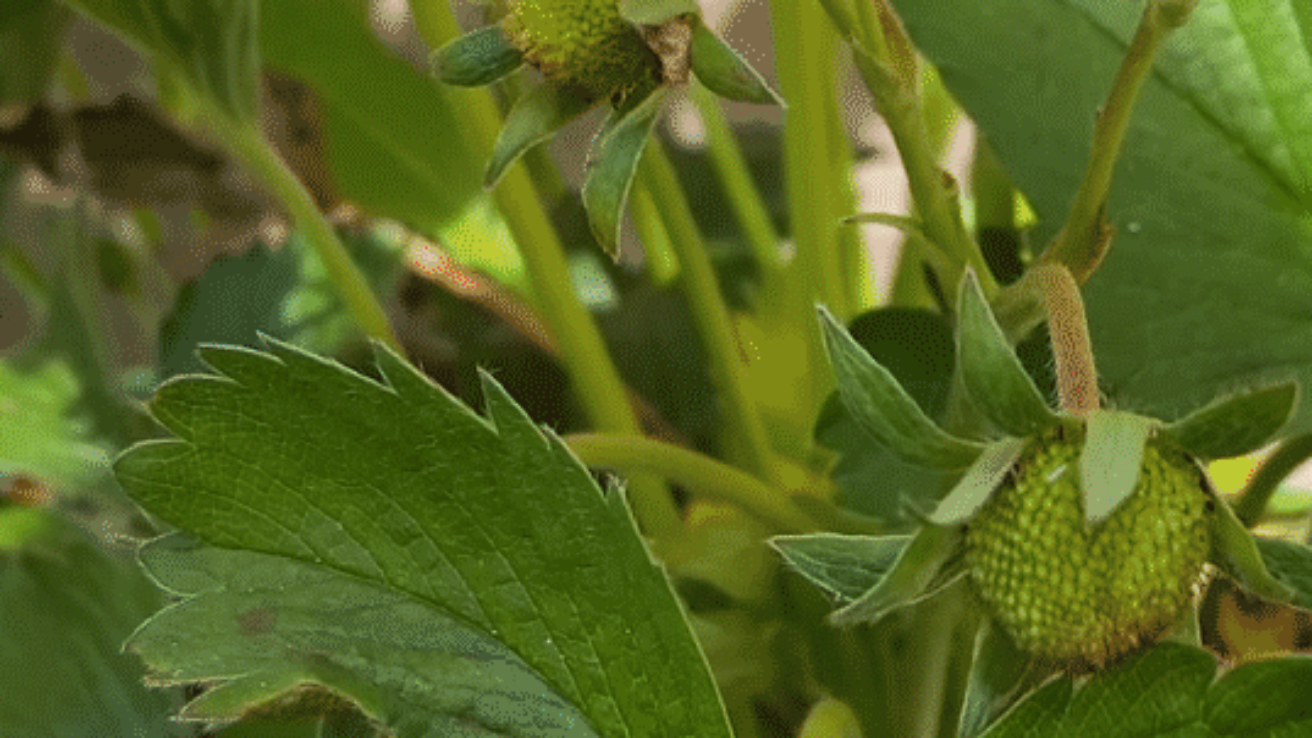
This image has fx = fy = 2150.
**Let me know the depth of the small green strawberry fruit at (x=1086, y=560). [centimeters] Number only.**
15.7

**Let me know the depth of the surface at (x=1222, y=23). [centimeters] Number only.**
21.4

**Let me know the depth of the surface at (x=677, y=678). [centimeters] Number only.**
17.5

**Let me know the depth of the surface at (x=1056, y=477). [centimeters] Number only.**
15.7

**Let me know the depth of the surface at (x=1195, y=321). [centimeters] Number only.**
21.3

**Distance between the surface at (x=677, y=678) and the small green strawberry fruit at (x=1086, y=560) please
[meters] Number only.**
0.038

